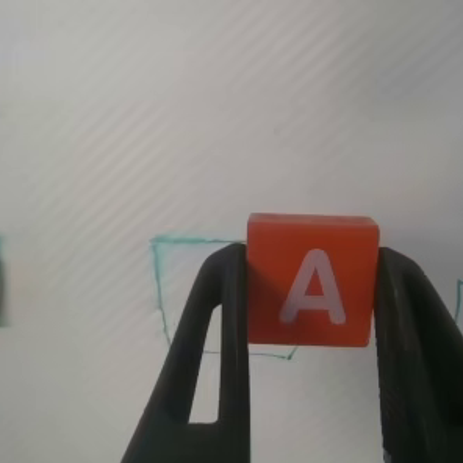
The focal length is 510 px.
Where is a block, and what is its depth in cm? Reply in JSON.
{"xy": [310, 251], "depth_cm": 11.6}
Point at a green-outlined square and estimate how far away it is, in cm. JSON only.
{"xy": [174, 266], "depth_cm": 20.7}
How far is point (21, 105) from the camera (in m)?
0.192
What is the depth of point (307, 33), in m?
0.178
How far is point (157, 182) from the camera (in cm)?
19.7
